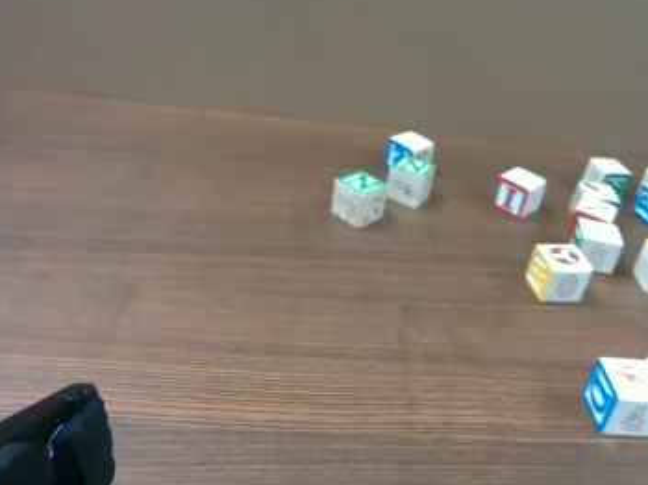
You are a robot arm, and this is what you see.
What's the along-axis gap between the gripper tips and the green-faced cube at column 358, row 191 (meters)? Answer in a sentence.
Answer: The remaining forward travel before the fingers are even with the green-faced cube at column 358, row 191 is 0.334 m.
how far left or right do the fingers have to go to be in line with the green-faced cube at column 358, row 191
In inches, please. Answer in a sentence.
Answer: The sideways correction needed to align the end effector with the green-faced cube at column 358, row 191 is 1.2 in to the left.
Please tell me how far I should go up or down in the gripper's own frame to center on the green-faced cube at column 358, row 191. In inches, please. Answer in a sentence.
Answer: In gripper coordinates, the vertical correction needed to align with the green-faced cube at column 358, row 191 is 4.6 in down.
